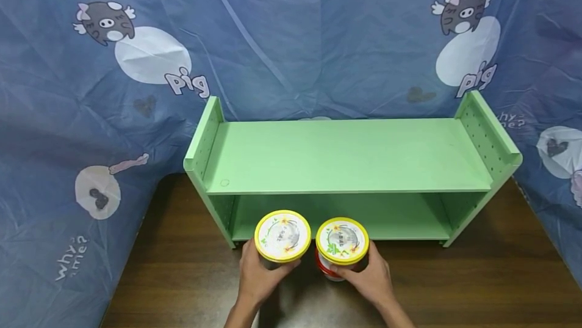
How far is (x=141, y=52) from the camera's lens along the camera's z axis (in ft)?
1.915

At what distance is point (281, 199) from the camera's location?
770 millimetres

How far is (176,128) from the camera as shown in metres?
0.773

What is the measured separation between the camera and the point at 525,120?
0.700 metres

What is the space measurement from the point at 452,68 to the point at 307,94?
27.4 centimetres

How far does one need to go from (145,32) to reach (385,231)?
662 mm

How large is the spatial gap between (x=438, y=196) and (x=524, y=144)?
266 mm

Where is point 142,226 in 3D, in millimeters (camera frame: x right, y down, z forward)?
(-376, 175, 801)

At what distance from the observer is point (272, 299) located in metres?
0.664

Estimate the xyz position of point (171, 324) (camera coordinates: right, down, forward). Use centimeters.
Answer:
(-24.0, 35.9, 63.8)

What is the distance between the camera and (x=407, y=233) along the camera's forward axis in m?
0.688

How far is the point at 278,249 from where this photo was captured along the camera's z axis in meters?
0.517

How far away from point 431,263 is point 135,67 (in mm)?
778

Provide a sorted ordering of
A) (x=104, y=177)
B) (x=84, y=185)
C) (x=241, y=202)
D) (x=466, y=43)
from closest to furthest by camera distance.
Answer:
(x=466, y=43) < (x=84, y=185) < (x=104, y=177) < (x=241, y=202)

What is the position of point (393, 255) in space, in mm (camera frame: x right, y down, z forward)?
(238, 234, 709)

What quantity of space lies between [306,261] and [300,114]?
0.358 m

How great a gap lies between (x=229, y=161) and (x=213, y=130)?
9.2 centimetres

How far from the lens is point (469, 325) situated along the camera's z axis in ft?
1.974

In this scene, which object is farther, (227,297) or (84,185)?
(227,297)

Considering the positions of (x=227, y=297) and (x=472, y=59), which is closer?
(x=472, y=59)

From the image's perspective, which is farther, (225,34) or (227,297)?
(227,297)

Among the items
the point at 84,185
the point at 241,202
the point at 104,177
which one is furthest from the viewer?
the point at 241,202

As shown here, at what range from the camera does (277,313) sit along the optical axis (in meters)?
0.648
